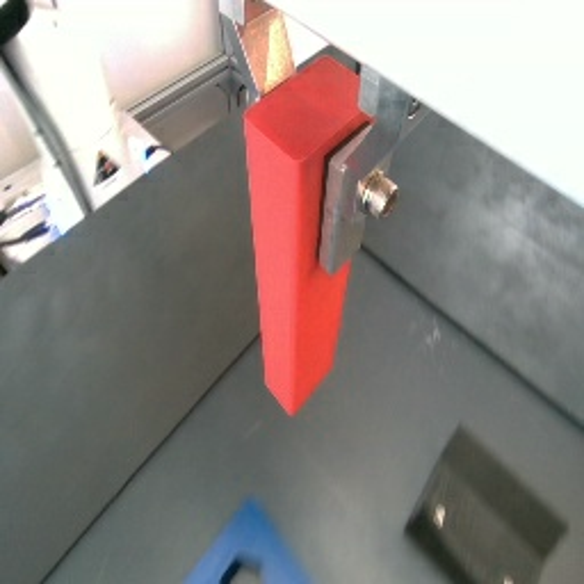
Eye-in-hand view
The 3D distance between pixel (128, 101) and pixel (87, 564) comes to 70.3 cm.
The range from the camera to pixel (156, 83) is 82.9 cm.
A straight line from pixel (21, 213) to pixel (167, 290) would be 30.3 cm long.
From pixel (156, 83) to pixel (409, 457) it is 79.5 cm.
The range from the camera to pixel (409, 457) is 42.2 cm.
